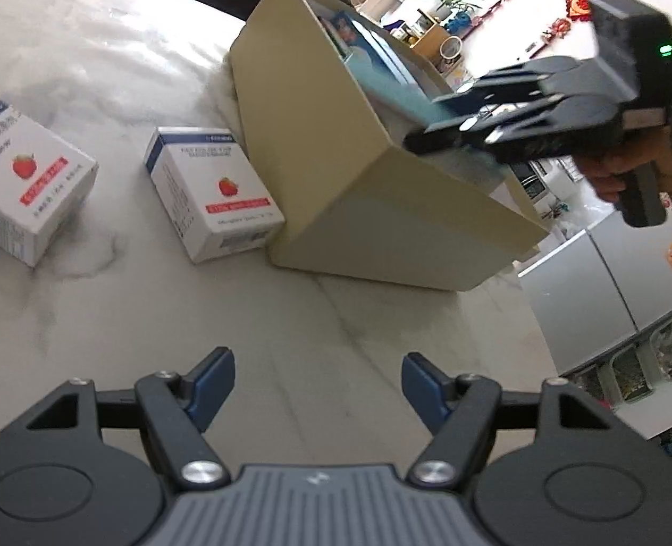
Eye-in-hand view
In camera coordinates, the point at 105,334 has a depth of 6 in.
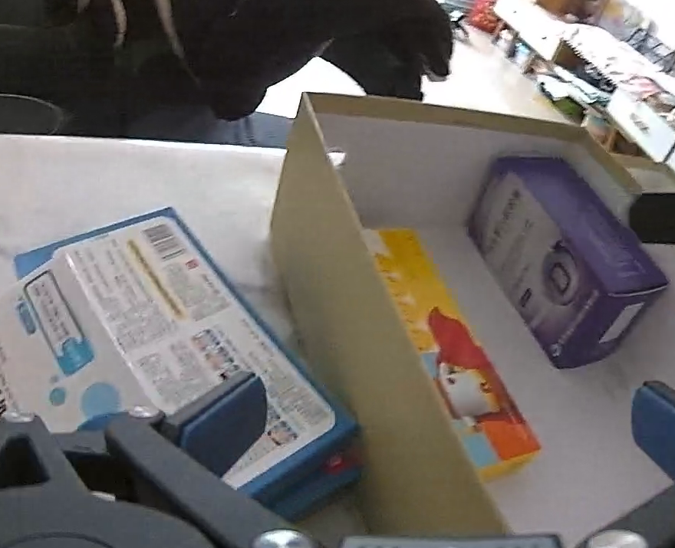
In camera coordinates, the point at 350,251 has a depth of 11 in.
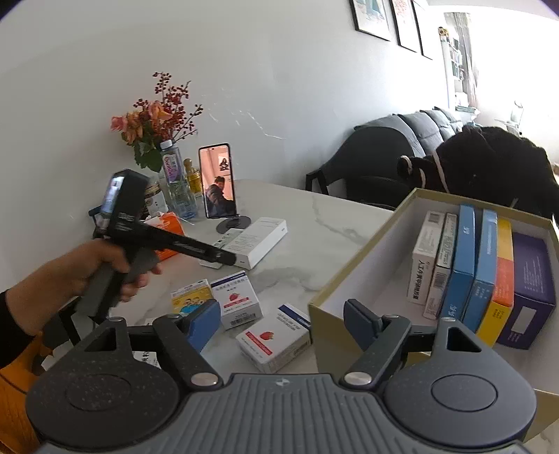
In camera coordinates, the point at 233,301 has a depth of 14 in.
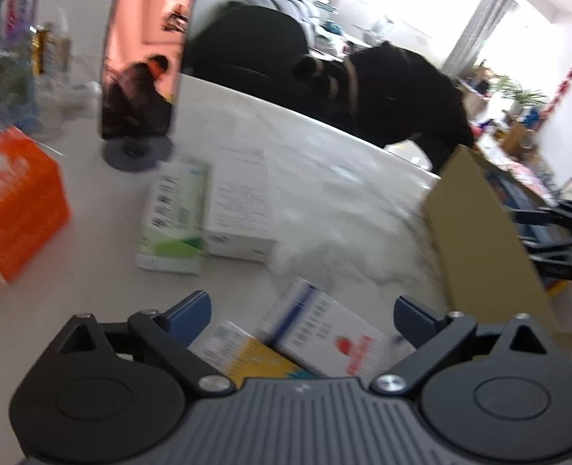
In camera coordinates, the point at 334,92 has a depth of 33 in.
